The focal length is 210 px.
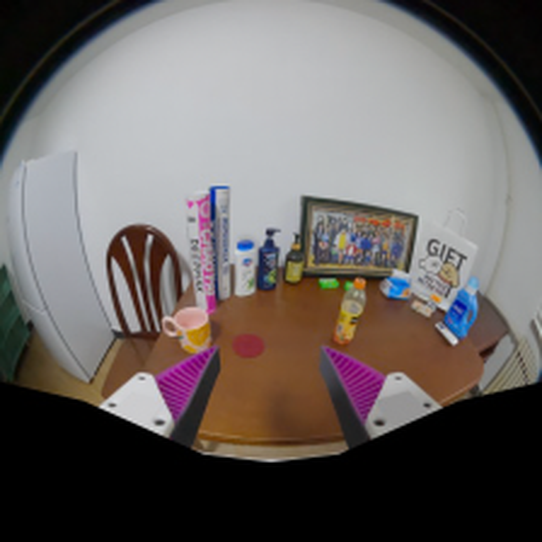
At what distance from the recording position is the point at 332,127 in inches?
29.22

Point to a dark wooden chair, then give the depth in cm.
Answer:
(141, 274), 87.4 cm

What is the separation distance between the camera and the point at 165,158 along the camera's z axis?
2.578 ft

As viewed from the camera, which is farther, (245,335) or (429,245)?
(429,245)

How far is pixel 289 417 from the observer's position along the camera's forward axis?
1.254ft

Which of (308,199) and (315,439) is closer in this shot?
(315,439)

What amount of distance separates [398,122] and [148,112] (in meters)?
1.225

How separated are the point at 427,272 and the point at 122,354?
1.607 meters

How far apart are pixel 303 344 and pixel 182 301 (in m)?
0.463

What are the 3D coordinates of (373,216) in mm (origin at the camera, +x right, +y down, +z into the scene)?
(475, -250, 889)

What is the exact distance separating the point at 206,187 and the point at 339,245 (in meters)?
0.658

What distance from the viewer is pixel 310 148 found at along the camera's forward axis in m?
0.794

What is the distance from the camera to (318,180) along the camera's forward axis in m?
0.860

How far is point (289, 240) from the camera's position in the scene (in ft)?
3.242

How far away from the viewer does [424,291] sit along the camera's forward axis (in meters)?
0.820

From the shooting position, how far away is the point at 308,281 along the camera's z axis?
0.931 metres

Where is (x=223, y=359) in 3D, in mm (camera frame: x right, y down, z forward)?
(-132, 243, 529)

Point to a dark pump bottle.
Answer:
(267, 262)

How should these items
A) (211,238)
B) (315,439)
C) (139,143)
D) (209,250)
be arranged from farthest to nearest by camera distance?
(139,143)
(211,238)
(209,250)
(315,439)
